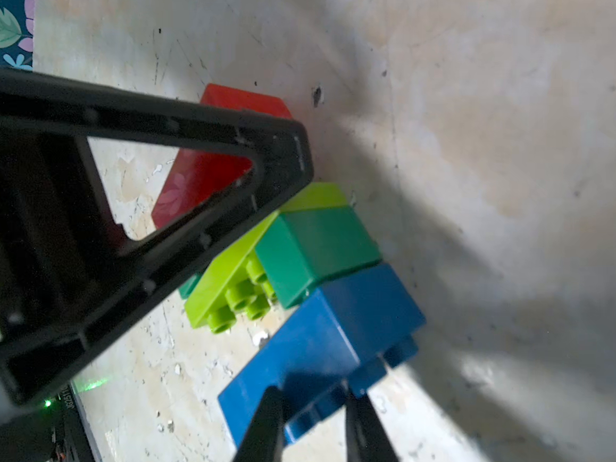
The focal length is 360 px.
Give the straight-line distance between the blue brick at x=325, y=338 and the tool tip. 1.0 in
